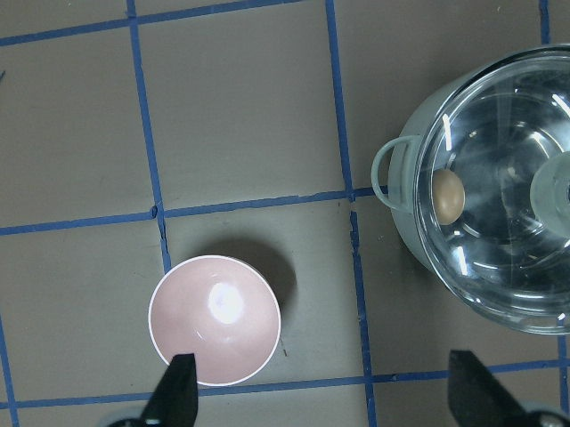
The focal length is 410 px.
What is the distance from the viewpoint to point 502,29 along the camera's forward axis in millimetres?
479

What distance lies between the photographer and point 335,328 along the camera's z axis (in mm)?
523

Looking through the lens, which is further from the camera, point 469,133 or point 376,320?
point 376,320

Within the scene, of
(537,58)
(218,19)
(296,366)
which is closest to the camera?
(537,58)

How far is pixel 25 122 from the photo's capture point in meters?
0.52

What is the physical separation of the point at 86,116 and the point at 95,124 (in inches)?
0.56

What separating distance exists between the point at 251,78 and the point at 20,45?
294 millimetres

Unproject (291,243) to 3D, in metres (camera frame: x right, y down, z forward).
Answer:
(0.005, 0.035, 0.517)

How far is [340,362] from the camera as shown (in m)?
0.53

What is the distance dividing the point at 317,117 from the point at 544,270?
30.2 centimetres

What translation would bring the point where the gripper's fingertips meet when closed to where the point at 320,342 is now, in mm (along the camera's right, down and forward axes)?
(29, 104, 366)

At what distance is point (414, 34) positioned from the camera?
485mm

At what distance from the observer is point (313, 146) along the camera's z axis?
50.5 centimetres

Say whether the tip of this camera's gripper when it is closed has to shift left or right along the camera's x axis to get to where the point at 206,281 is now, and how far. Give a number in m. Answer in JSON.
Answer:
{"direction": "left", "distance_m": 0.114}

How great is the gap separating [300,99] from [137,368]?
0.41m

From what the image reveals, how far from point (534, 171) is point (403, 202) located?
17.6 cm

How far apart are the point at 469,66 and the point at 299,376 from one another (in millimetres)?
434

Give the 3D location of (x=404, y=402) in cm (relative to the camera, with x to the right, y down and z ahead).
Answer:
(15.0, 23.9, 52.6)

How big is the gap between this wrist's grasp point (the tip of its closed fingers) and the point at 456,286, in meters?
0.26

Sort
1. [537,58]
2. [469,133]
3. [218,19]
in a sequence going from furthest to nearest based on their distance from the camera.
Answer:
1. [218,19]
2. [469,133]
3. [537,58]

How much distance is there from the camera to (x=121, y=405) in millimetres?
551

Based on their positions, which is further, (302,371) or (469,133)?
(302,371)

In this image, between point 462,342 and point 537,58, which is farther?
point 462,342

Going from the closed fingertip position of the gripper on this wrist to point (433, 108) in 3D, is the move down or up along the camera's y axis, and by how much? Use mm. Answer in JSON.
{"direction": "up", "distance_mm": 157}

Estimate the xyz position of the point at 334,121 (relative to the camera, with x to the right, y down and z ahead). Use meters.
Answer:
(0.057, -0.114, 0.500)

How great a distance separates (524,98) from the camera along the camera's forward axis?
1.398 feet

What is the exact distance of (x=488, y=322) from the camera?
51.1 cm
